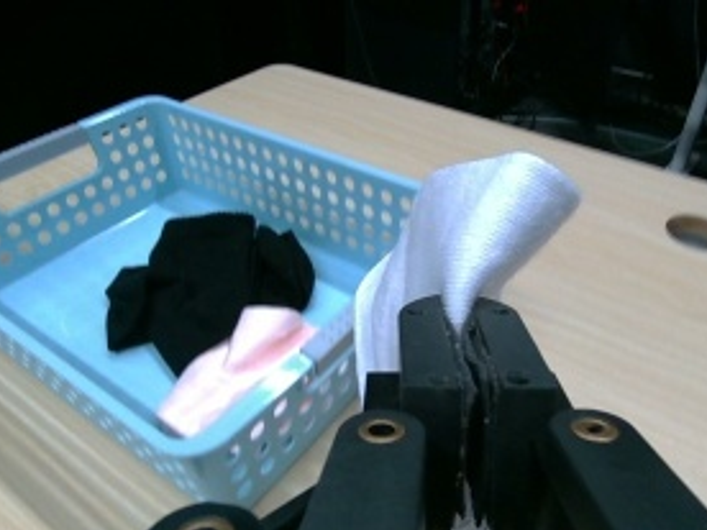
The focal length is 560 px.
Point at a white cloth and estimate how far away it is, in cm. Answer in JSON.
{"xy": [475, 234], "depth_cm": 11.4}
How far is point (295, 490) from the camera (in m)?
0.282
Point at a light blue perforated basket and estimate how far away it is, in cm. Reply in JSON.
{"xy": [16, 165], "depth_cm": 37.7}
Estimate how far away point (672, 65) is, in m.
1.781
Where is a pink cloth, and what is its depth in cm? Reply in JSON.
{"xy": [231, 367], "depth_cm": 30.9}
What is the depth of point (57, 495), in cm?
28.3
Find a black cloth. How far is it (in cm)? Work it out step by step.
Position in the image: (203, 282)
Opposite edges: (107, 333), (293, 235)
Apparent size = √((293 − 107)² + (333 − 235)²) = 210 px
Real size ≈ 13.7 cm
Distance from the camera = focal length × real size ÷ apparent size = 560 × 13.7 ÷ 210 = 36.5 cm
